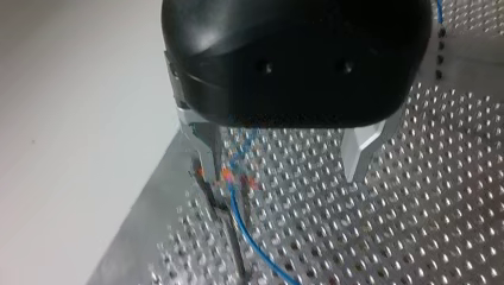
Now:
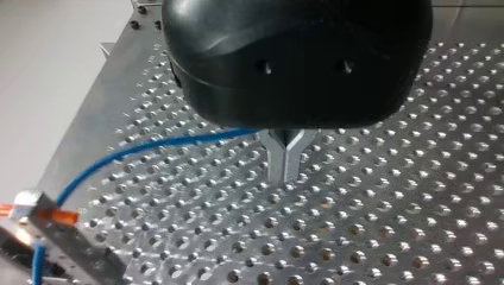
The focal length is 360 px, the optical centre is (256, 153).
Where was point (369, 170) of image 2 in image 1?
[405, 190]
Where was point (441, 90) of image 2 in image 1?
[479, 139]
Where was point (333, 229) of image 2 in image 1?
[369, 227]
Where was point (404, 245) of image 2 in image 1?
[420, 249]
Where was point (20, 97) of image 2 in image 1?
[150, 85]
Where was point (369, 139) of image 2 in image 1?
[410, 167]
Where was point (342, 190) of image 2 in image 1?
[382, 201]
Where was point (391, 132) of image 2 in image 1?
[430, 165]
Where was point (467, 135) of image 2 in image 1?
[490, 179]
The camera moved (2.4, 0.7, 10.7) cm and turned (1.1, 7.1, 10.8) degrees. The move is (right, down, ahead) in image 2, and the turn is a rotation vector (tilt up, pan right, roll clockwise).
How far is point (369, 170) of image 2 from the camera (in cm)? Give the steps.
Match in image 1: (405, 190)
Lens distortion: small
With the camera's turn undone = (405, 190) rotated by (-1.1, -7.1, -10.8) degrees = (360, 172)
Shift in x = 360 − 369 = -9 px, too small to triangulate
Depth ≈ 28.4 cm
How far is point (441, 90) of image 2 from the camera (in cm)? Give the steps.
Match in image 1: (479, 139)
Lens distortion: small
With the camera's turn undone = (479, 139) rotated by (-1.1, -7.1, -10.8) degrees = (416, 112)
Shift in x = 416 − 441 = -25 px
Pixels from centre = 416 − 256 = 160 px
Depth = (focal length × move right − pixels from centre × move ahead) / shift = (360 × 2.4 − 160 × 10.7) / (-25) = (864 − 1712) / (-25) = -848 / (-25) = 33.9 cm
